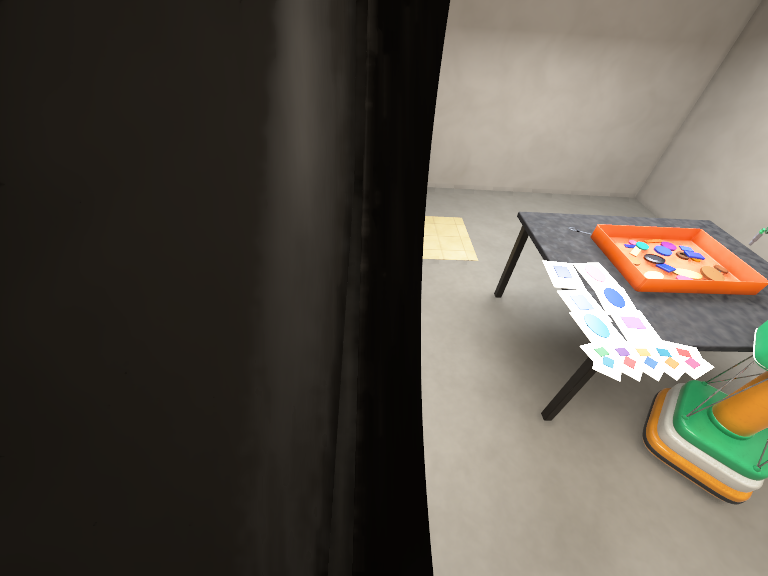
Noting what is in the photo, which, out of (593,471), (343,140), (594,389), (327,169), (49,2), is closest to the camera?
(49,2)

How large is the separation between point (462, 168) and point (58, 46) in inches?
159.85

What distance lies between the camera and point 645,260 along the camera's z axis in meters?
1.86

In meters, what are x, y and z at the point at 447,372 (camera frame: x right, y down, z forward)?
(0.402, 0.535, 2.103)

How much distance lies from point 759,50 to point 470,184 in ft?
8.56

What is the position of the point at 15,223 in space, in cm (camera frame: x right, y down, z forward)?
(-10.3, -1.8, 9.3)

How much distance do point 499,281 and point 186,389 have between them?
2.58 metres

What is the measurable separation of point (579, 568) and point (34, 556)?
1.99m

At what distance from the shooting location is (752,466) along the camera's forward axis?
59.27 inches

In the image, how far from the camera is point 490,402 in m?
1.97

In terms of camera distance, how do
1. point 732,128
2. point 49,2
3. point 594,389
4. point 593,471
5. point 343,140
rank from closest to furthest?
point 49,2 < point 343,140 < point 593,471 < point 594,389 < point 732,128

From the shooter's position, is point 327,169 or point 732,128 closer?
point 327,169

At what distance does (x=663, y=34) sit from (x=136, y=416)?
4562 mm

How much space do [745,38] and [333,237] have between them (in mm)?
4402

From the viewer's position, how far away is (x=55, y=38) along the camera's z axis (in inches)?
4.06

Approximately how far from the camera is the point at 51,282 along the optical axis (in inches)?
4.10

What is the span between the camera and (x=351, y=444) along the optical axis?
1740 mm

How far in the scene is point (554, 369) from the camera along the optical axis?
2.18 metres

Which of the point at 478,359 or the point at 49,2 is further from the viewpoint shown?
the point at 478,359

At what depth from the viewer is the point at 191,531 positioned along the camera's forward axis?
19.9 centimetres

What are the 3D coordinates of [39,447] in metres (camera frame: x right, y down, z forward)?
(-0.106, 0.049, 0.102)

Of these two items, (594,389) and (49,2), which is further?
(594,389)

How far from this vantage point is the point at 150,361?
15.5 cm
